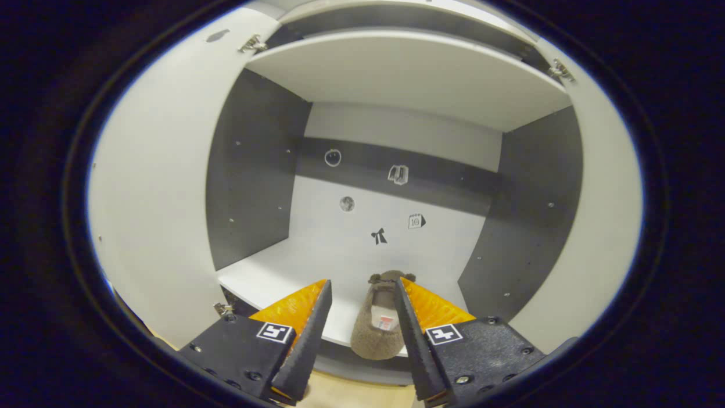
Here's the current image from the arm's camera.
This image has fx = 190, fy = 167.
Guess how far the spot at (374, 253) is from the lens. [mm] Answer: 464
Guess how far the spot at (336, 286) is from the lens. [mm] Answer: 348
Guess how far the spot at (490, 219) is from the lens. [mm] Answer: 349
